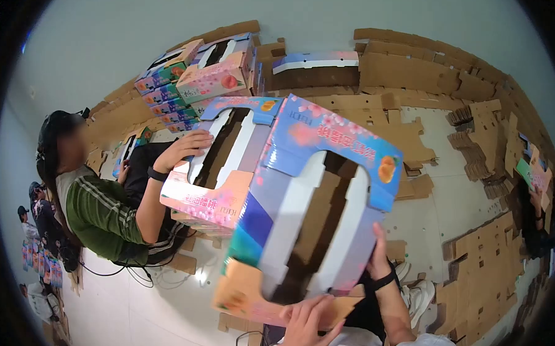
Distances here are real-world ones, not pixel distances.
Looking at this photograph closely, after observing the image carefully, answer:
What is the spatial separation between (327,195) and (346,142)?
0.129m

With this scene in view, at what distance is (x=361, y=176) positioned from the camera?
30.1 centimetres

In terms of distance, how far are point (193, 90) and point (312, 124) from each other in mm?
495

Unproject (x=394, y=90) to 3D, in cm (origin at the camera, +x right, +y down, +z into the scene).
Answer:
(78.4, -56.0, 100.7)

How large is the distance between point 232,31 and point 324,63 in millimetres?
543

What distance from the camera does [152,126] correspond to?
1.289 meters

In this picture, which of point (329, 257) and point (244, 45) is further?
point (244, 45)

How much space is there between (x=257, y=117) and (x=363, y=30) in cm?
84.8

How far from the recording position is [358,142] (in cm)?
30.3

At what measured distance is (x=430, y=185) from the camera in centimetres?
67.4

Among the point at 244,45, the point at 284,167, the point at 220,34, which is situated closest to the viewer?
the point at 284,167

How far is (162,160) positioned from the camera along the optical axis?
45.8 cm

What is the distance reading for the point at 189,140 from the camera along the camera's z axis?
46.4cm

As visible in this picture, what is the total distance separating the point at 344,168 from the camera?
386mm

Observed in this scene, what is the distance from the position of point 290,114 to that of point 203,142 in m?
0.298

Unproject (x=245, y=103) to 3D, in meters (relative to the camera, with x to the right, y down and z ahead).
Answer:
(-0.100, -0.217, 0.555)

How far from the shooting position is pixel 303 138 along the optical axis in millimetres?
291

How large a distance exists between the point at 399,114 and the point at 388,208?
32.99 inches

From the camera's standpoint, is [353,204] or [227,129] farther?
[227,129]

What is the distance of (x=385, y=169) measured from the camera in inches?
11.96

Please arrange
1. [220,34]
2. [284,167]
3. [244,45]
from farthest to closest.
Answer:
[220,34] > [244,45] > [284,167]

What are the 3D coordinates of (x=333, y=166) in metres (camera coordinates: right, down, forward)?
(0.117, -0.014, 0.384)

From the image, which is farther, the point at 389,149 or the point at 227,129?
the point at 227,129
